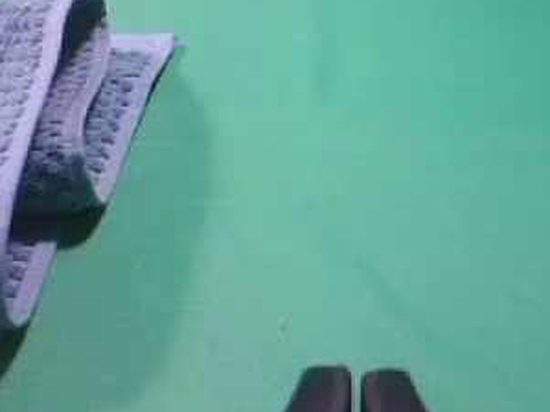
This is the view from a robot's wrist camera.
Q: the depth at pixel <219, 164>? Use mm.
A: 380 mm
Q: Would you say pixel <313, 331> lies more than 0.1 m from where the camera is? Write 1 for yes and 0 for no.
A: 1
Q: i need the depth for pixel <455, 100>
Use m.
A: 0.414 m
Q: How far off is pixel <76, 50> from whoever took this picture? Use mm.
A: 400 mm
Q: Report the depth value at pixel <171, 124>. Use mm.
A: 404 mm
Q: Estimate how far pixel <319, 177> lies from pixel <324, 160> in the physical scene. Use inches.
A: 0.5 in
